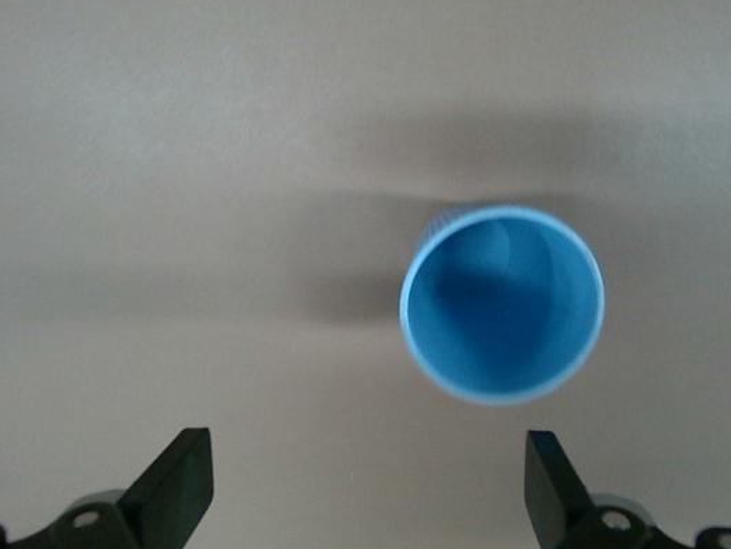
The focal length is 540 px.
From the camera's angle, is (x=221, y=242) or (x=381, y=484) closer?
(x=221, y=242)

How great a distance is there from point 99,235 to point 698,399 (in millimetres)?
376

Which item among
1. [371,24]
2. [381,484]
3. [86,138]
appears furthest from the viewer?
[381,484]

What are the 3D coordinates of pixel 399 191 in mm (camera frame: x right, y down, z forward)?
(19, -47, 302)

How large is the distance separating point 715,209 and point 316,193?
0.758 feet

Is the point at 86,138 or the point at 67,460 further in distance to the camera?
the point at 67,460

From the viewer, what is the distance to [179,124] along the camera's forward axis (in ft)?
0.972

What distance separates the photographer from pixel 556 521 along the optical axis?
118mm

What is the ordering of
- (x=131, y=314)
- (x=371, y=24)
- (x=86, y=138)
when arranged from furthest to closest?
(x=131, y=314) → (x=86, y=138) → (x=371, y=24)

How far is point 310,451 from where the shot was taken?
1.132 feet

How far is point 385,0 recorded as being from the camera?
276 millimetres

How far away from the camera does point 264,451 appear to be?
34.6cm

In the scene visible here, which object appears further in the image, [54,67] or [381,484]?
[381,484]

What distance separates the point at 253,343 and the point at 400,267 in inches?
3.91

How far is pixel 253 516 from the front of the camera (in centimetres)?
35.8

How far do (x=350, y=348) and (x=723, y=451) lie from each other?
25.3 cm

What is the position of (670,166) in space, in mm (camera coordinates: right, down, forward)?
(174, -62, 293)

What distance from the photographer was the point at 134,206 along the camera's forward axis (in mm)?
309

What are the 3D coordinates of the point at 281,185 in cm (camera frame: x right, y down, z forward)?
(-4.7, -5.0, 30.3)

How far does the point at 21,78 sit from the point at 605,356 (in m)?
0.365

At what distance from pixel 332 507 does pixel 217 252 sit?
18.1 cm

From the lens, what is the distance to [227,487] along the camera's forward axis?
0.353 meters

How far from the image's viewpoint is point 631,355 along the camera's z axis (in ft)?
1.058
